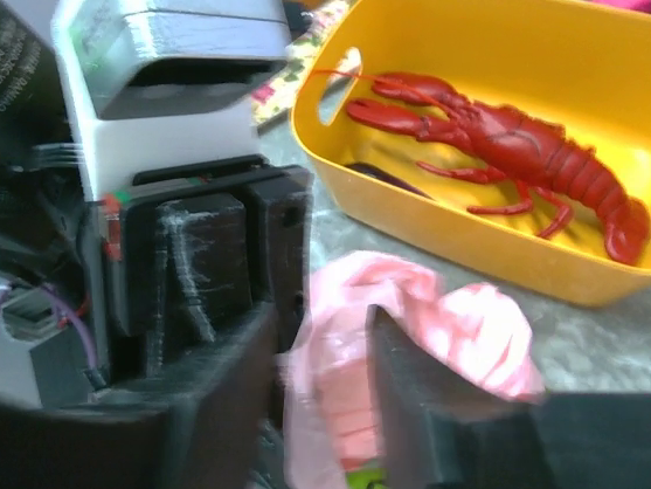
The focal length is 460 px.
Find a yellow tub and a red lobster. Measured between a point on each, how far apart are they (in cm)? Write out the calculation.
Yellow tub: pixel (597, 69), depth ≈ 38.8 cm
Red lobster: pixel (527, 150), depth ≈ 36.8 cm
Difference across the image ≈ 10.1 cm
Depth difference = 38.8 − 36.8 = 2.0 cm
Distance = √(difference across the image² + depth difference²) = √(10.1² + 2.0²) = 10.3 cm
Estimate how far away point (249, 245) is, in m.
0.148
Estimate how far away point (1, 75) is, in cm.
15.1
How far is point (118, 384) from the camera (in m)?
0.171
